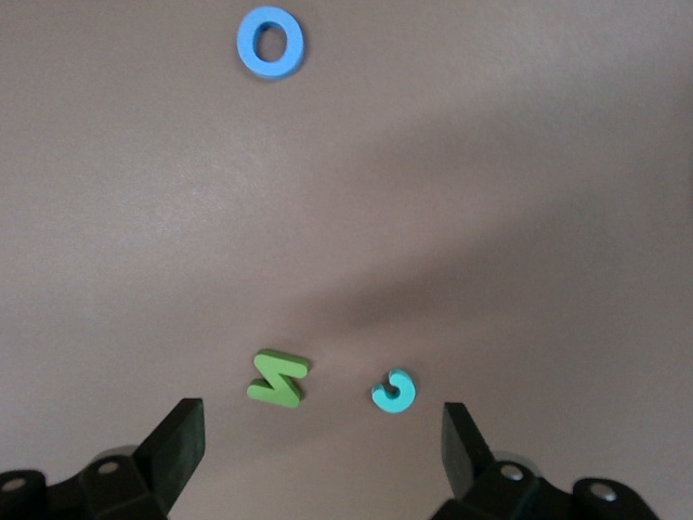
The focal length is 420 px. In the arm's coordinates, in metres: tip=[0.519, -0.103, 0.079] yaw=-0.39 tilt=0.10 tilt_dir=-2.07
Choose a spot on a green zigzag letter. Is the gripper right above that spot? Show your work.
Green zigzag letter: pixel (275, 365)
Going straight down, the gripper lands at: (334, 342)
Error right in the image ~ -0.034 m
Error up in the image ~ -0.011 m
Image right, in the arm's axes = (cos(yaw), sin(yaw)) = (cos(-0.39), sin(-0.39)) = (0.925, -0.380)
Image up, in the arm's axes = (-sin(yaw), cos(yaw)) = (0.380, 0.925)
Move = error right * image right + error up * image up = -0.034 * (0.925, -0.380) + (-0.011) * (0.380, 0.925) = (-0.036, 0.003) m
Goal = tip + move = (0.519, -0.103) + (-0.036, 0.003) = (0.483, -0.100) m
Distance to move = sqrt((-0.036)**2 + 0.003**2) = 0.036 m
Lined up (within 0.02 m)? 0.036 >= 0.02, so no
